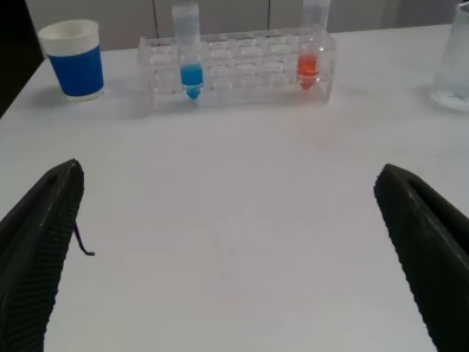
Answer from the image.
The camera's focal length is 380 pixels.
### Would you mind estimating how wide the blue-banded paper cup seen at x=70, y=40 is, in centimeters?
6.2 cm

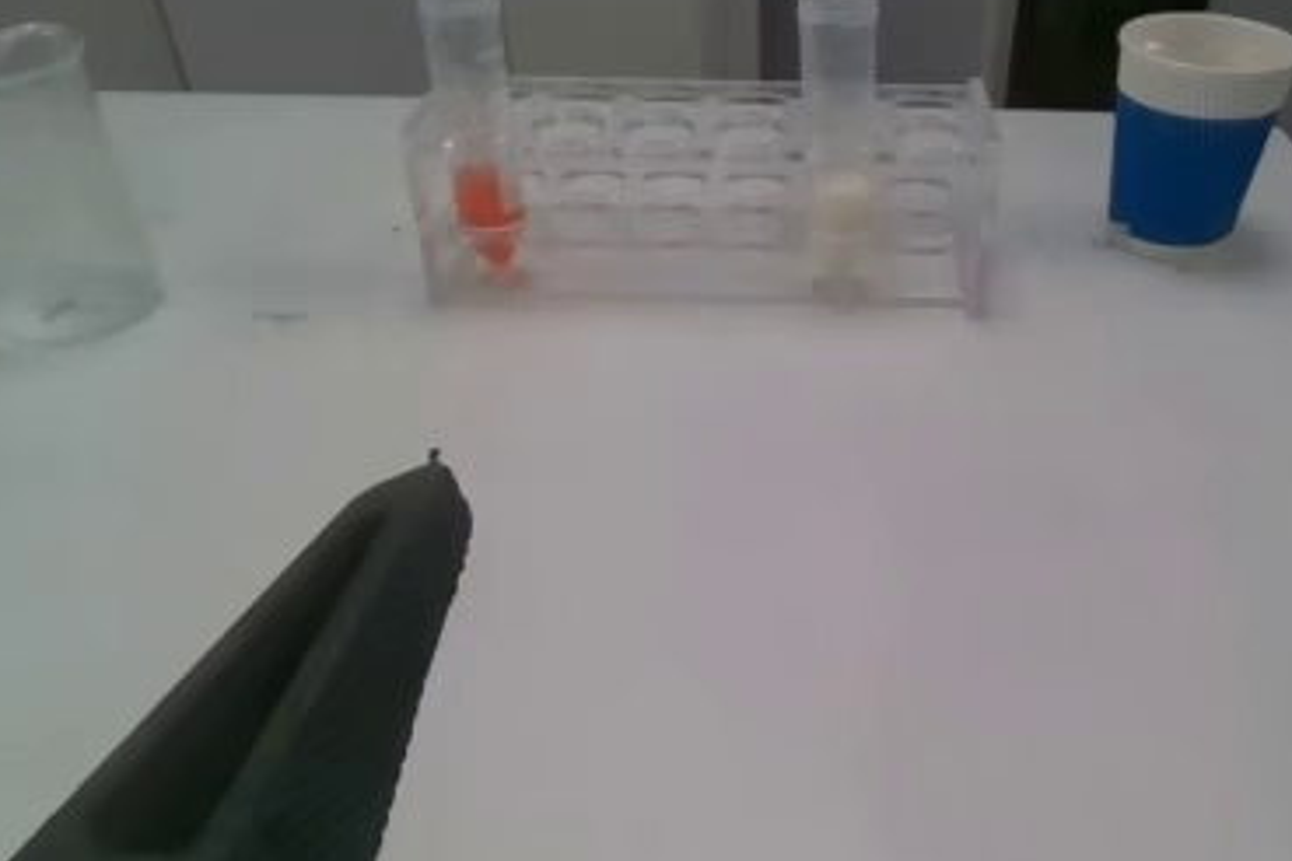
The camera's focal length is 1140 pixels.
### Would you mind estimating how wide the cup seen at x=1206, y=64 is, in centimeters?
6.4 cm

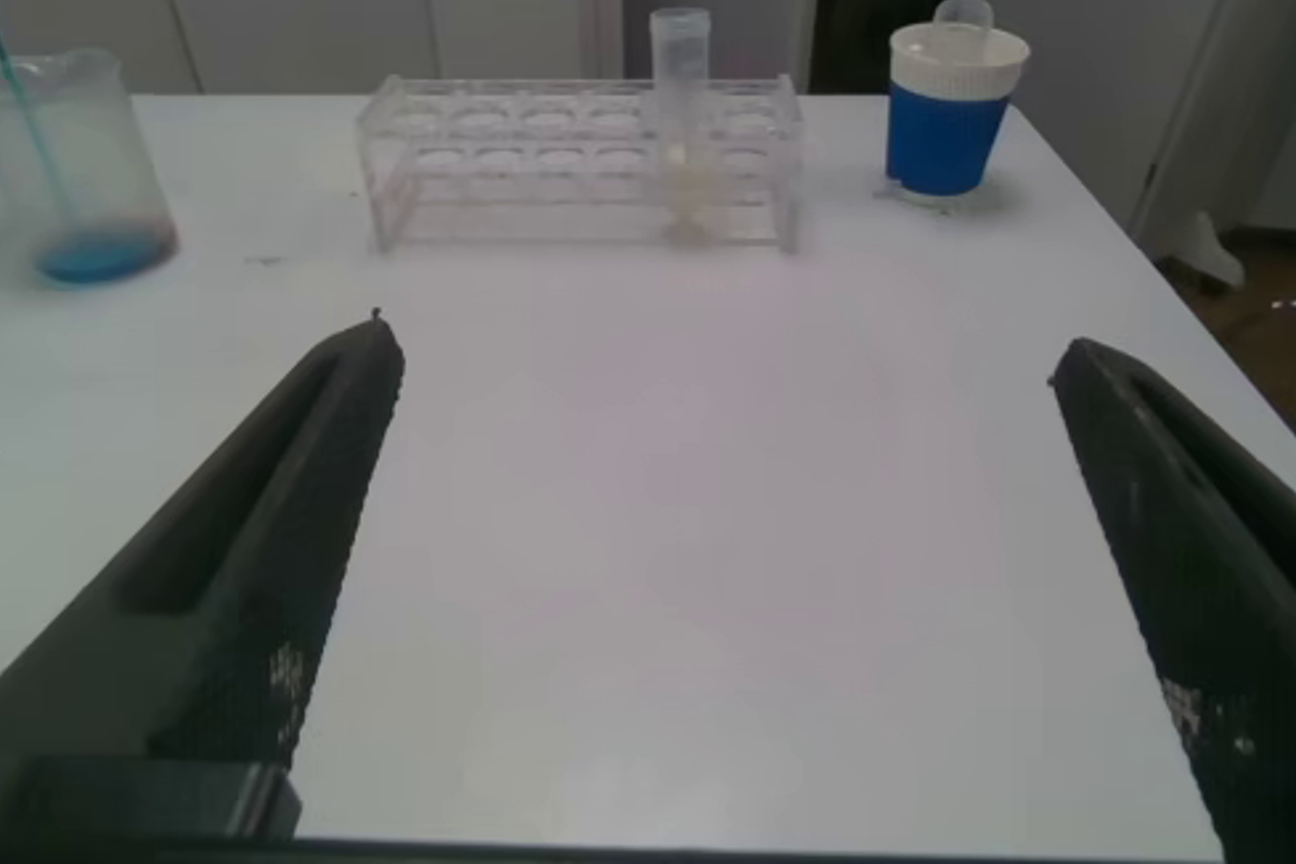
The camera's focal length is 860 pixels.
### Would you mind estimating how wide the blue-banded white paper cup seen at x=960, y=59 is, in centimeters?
6.3 cm

